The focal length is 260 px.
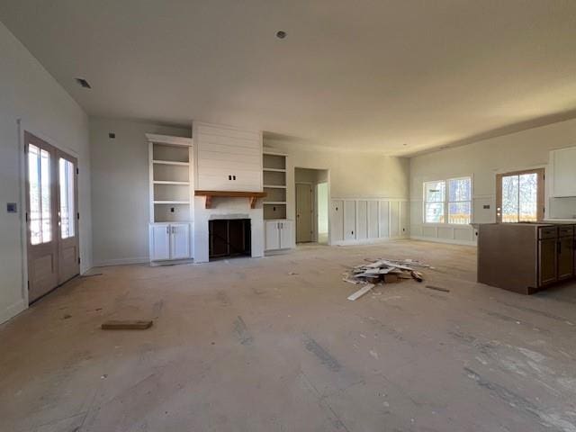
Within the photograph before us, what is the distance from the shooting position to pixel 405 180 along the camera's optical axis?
9719 millimetres

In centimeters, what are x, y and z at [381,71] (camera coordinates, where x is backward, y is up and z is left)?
(-365, 201, -129)

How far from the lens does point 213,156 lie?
5828 millimetres

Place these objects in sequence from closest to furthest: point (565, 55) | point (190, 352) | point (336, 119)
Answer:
point (190, 352)
point (565, 55)
point (336, 119)

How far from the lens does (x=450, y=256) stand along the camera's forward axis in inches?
243

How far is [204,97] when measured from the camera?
446cm

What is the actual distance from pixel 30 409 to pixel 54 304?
2193 mm

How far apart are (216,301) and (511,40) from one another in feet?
15.0

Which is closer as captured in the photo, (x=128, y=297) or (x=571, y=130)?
(x=128, y=297)

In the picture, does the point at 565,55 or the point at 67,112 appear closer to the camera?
the point at 565,55

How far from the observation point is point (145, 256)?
228 inches

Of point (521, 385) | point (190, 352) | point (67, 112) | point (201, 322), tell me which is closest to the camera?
point (521, 385)

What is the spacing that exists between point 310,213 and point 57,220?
6.77 m

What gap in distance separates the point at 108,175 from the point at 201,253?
249 cm

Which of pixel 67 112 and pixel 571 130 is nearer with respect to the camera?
pixel 67 112

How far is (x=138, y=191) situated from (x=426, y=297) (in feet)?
18.8

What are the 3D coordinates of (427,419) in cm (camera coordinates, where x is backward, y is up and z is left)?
(-138, -107, -73)

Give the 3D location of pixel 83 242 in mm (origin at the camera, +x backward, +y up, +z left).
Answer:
(-4879, -492, 3797)

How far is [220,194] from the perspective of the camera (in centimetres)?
569

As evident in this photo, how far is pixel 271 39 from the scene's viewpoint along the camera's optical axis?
9.70ft

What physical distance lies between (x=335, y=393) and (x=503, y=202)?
787 centimetres

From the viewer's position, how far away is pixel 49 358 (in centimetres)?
201

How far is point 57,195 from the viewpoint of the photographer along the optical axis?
12.8ft
